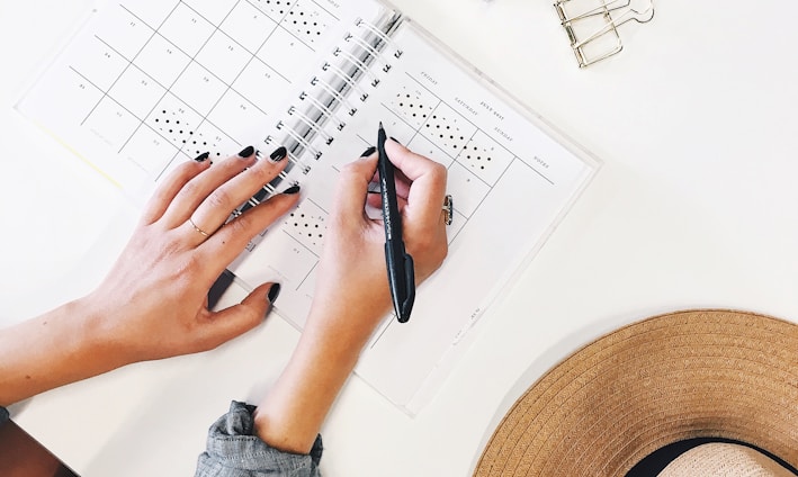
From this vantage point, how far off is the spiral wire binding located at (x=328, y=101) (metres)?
0.762 m or so.

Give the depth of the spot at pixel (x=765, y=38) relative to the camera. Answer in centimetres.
76.7 cm.

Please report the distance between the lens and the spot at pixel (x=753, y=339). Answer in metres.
Maybe 0.761 m.

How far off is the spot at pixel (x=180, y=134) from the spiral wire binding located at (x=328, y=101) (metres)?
My estimate is 0.107 m.

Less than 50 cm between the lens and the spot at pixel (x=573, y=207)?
Nope

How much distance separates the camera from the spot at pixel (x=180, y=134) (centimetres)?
Roughly 76.4 cm.

